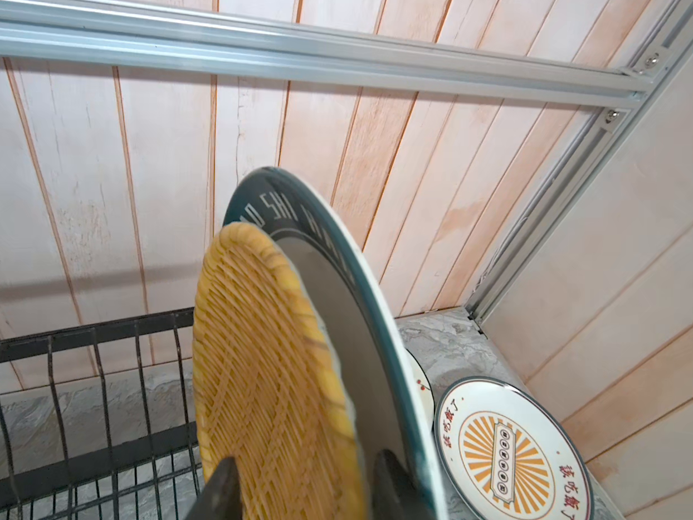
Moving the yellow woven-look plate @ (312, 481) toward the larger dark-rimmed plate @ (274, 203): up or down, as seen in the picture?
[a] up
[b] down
a
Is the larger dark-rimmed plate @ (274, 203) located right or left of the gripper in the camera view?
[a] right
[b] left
b
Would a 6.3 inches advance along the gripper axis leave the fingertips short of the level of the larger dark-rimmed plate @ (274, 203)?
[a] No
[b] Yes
a
